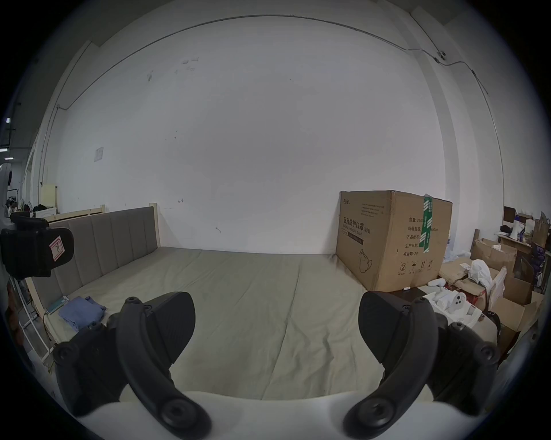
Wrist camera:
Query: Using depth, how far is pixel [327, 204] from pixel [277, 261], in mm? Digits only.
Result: 562
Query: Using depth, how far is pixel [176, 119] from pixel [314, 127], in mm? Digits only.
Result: 1162
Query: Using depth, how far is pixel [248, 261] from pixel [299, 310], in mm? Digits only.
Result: 561
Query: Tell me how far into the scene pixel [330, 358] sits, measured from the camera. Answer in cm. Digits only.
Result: 33.4
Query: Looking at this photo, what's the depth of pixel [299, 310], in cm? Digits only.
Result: 57.0
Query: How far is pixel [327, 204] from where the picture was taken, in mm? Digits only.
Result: 1190
